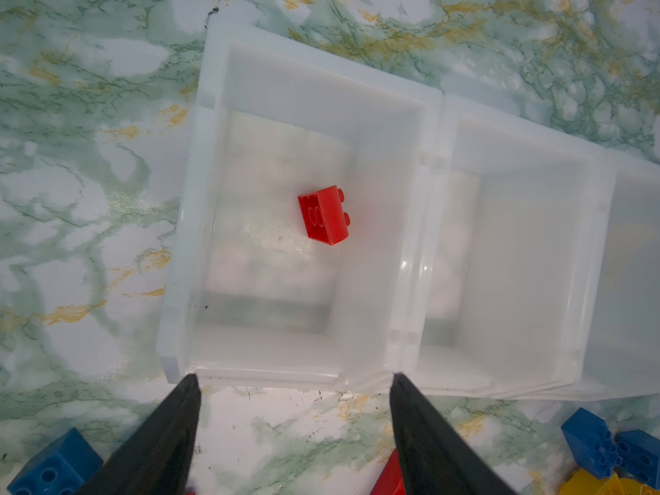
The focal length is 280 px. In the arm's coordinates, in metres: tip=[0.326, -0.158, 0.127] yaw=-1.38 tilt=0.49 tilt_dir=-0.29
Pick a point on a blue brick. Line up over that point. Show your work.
Blue brick: at (585, 430)
Spot straight below the gripper: (252, 298)
Offset right in the picture ≈ 0.324 m
Offset up in the picture ≈ -0.143 m
Picture right, in the arm's axes = (cos(yaw), sin(yaw)) = (cos(-1.38), sin(-1.38)) = (0.190, -0.982)
Picture up, in the arm's axes = (-sin(yaw), cos(yaw)) = (0.982, 0.190)
Move = offset right × picture right + offset up × picture up = 0.324 × (0.190, -0.982) + (-0.143) × (0.982, 0.190) = (-0.079, -0.345) m
New position = tip + move = (0.326, -0.158) + (-0.079, -0.345) = (0.247, -0.503) m
Length of the move = √((-0.079)² + (-0.345)²) = 0.354 m
Lined up before the move (within 0.02 m)? 0.354 ≥ 0.02, so no
